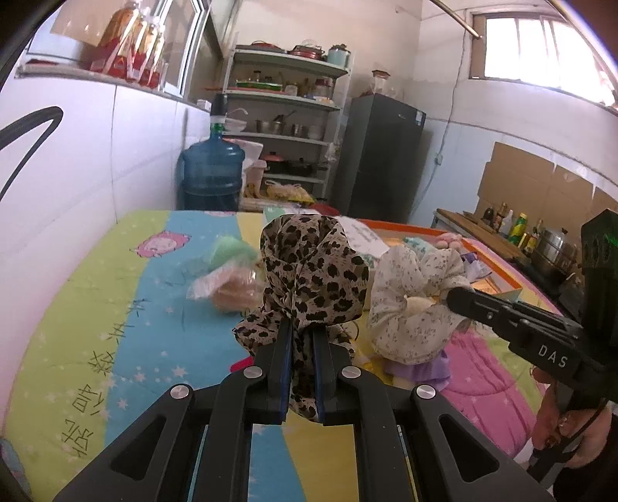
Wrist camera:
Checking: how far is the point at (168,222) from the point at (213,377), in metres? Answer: 0.307 m.
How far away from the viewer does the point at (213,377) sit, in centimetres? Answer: 15.6 cm.
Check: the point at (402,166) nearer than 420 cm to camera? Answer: Yes.
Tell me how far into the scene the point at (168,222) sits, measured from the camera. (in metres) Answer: 0.359 m.
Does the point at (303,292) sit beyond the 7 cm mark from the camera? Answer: Yes.
